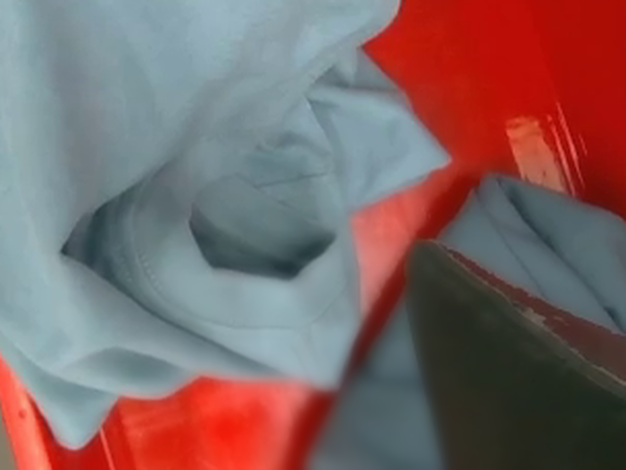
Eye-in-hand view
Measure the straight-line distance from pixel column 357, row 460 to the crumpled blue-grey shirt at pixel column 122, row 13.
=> 22.0 cm
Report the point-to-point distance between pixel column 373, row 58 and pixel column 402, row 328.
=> 12.7 cm
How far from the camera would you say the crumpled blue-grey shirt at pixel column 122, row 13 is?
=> 26.6 cm
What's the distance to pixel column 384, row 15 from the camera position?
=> 32.9 cm
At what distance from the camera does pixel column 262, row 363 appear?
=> 33.7 cm
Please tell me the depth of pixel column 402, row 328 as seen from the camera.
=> 38.6 cm
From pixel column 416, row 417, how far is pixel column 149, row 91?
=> 18.9 cm
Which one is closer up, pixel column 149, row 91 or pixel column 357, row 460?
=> pixel column 149, row 91
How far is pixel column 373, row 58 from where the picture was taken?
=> 38.9 cm
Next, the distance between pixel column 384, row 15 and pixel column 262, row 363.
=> 15.0 cm
